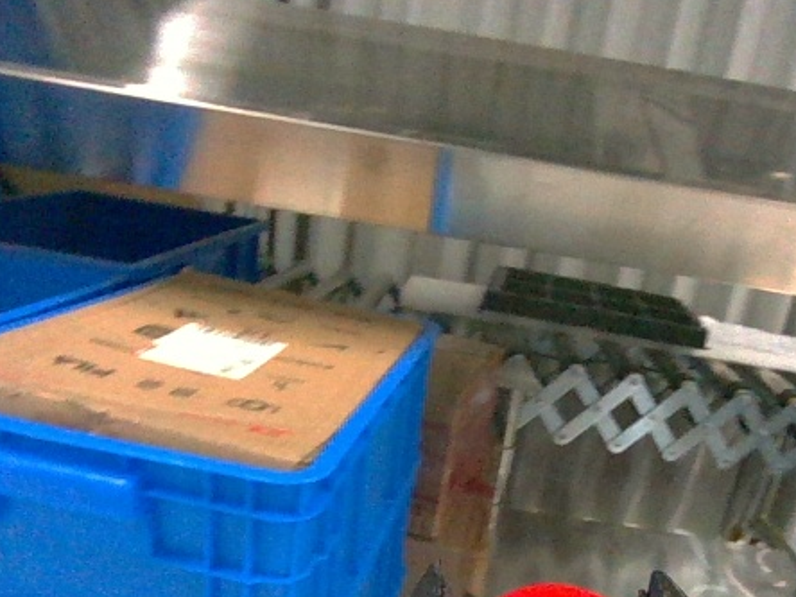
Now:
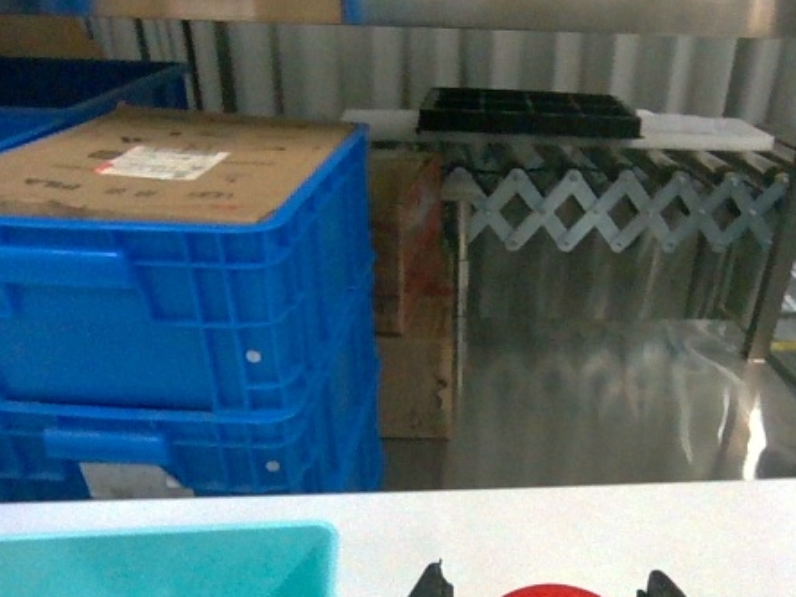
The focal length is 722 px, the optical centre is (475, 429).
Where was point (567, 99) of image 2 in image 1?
[632, 297]
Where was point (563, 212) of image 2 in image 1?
[619, 413]
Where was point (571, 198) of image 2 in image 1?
[628, 400]
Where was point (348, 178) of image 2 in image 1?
[409, 388]
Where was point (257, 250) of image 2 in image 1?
[292, 499]
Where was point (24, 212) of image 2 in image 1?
[36, 410]
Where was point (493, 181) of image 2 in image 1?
[551, 372]
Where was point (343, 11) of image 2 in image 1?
[429, 225]
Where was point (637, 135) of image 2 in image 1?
[701, 346]
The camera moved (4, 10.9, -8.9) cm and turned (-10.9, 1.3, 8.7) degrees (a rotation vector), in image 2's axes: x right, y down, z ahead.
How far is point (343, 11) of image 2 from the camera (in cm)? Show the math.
In image 1: (429, 225)
Lens distortion: small
Corrected for the turn = (429, 225) rotated by (10.9, -1.3, -8.7) degrees = (365, 78)
Shift in y = 78 - 11 = 67 px
Pixels from centre = 78 - 429 = -351 px
Depth = (focal length * move down - pixels from centre * move ahead) / shift = (722 * 10.9 - (-351) * (-8.9)) / 67 = (7869.8 - 3123.9) / 67 = 4745.9 / 67 = 70.8 cm
